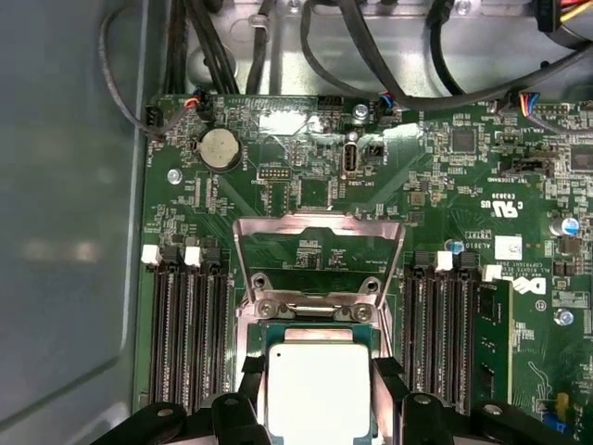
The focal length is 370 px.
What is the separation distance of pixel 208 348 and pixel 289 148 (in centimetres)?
10.8

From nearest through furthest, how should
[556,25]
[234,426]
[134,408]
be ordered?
[234,426] → [556,25] → [134,408]

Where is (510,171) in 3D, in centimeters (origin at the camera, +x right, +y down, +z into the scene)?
(10.3, -2.7, 17.5)

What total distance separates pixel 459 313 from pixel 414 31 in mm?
153

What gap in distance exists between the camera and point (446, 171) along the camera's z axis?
0.183 meters

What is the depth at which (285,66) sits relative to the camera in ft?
0.673

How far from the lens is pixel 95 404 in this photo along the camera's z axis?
15.8 cm

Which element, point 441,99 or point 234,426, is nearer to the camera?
point 234,426

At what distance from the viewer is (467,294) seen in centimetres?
17.5

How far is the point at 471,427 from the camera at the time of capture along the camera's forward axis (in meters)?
0.102

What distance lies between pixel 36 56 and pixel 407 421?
0.157 m

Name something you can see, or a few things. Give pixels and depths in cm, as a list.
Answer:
- green board [306,177]: 18.6 cm
- cpu cover [320,222]: 18.2 cm

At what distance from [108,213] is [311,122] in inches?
4.19

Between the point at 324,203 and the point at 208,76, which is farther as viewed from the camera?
the point at 208,76

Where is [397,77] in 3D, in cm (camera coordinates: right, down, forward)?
(5.5, -8.3, 20.1)

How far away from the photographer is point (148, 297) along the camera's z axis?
0.605 feet

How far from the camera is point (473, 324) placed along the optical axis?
0.173 meters

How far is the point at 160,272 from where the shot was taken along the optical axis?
0.178m
